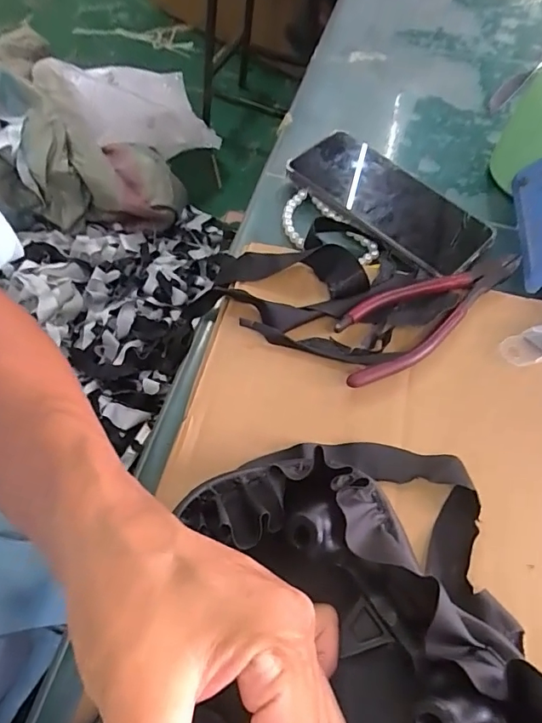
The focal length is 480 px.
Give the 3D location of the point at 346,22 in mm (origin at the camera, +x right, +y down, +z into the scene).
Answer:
(98, -429, 648)

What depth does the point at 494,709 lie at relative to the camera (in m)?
0.157

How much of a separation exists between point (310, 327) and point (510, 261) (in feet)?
0.530

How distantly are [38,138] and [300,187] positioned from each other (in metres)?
0.972

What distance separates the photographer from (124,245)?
4.117 ft

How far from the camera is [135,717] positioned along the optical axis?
0.122 meters

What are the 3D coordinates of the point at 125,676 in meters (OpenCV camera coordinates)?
(-0.039, 0.085, 0.126)

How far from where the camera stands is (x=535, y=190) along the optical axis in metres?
0.378

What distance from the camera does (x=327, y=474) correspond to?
0.208 metres

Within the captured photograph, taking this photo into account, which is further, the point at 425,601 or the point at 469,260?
the point at 469,260

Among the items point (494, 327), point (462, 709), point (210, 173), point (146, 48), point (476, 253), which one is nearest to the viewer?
point (462, 709)

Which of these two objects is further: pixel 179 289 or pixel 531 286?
pixel 179 289

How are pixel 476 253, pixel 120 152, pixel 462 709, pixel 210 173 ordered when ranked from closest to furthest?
pixel 462 709 → pixel 476 253 → pixel 120 152 → pixel 210 173

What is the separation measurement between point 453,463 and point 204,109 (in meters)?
1.809

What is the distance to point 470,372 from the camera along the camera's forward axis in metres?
0.314

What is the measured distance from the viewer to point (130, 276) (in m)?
1.184

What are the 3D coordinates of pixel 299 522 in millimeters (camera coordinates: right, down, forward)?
(12, 68, 198)

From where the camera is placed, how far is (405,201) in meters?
0.398

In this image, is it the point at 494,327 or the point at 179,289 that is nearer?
the point at 494,327

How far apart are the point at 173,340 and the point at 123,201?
0.392 metres

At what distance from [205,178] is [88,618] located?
162.7 cm

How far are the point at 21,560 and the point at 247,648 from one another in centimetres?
28.0

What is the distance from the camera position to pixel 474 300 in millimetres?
338
